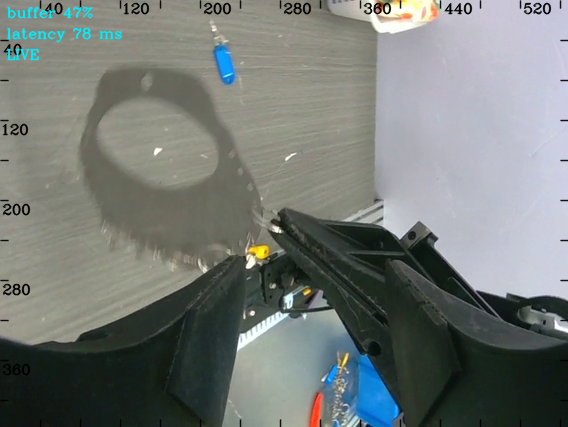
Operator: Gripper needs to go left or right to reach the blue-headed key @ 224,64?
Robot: left
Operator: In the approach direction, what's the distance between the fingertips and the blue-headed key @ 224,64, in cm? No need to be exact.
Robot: 38 centimetres
